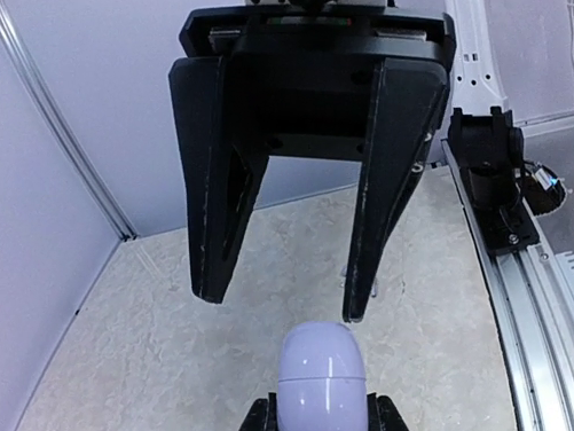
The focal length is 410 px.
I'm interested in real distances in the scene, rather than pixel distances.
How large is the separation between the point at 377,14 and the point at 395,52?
1.9 centimetres

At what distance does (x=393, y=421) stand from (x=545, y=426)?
30.3 cm

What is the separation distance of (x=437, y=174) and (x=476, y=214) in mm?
136

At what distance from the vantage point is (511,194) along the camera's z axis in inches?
18.35

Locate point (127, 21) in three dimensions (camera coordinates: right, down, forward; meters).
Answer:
(-0.295, -0.350, 0.642)

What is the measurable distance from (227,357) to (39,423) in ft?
1.148

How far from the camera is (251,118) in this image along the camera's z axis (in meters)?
0.149

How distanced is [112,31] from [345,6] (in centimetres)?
68.9

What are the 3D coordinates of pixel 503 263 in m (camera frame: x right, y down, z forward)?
(0.255, 0.057, 0.429)

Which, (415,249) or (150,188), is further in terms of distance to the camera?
(150,188)

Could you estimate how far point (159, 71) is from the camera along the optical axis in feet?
2.287

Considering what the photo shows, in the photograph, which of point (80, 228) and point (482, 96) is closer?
point (482, 96)

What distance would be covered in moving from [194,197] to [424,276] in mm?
404

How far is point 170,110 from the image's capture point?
743 mm

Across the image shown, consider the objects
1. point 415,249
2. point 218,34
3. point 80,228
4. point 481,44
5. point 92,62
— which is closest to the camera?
point 218,34

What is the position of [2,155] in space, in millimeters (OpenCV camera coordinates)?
(-551, -114, 645)

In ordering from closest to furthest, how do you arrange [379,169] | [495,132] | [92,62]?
[379,169] → [495,132] → [92,62]

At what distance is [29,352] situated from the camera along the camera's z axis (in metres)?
0.611

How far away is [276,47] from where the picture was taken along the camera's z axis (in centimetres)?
12.4

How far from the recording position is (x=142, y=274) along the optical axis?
2.377ft

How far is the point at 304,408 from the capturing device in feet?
0.253

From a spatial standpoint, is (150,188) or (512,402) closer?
(512,402)

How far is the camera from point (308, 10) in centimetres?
12.6
